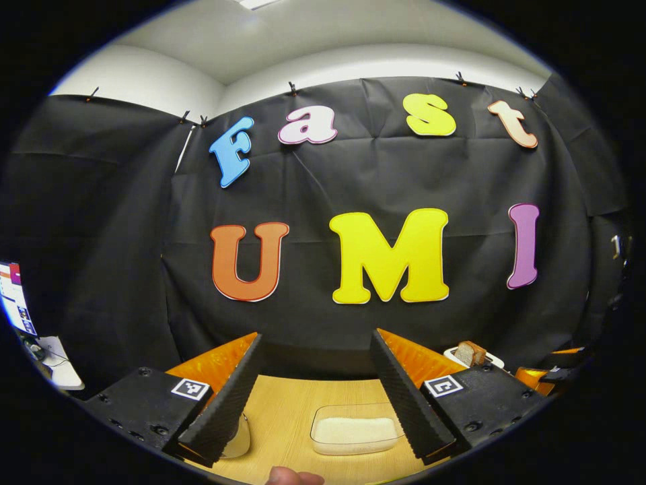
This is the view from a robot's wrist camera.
**how far away is the surface at <346, 212> from the camera in this shot
Reply in plain English.**
Maybe 59.3 cm.

**What is the range offset of the surface at <208, 119> behind the surface at <419, 302>? Reply in plain English.**
Around 35.0 cm, I think.

**Can you estimate how far the surface at <211, 146> is from the surface at <309, 333>? Reply in plain English.**
They're about 97.8 cm apart.

**The surface at <309, 333> — depth? Reply in plain English.**
The depth is 58.5 cm.

**Estimate how far from the lens the surface at <463, 339> is. Reply in plain English.**
The camera is 47.8 cm from the surface at <463, 339>.

**Can you measure the surface at <208, 119> to the surface at <346, 212>? Reply in plain English.**
Straight line: 101.6 cm.

